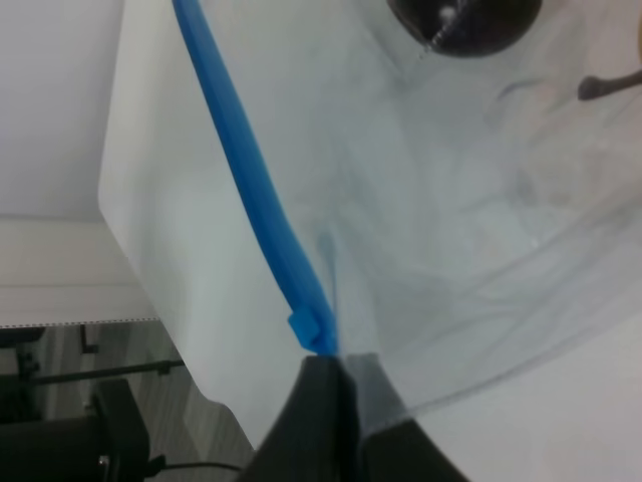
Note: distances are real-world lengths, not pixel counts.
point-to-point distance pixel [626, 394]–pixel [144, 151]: 52.1 cm
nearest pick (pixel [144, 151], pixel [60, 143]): Pixel [144, 151]
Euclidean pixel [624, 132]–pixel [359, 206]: 15.3 cm
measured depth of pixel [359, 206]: 35.2 cm
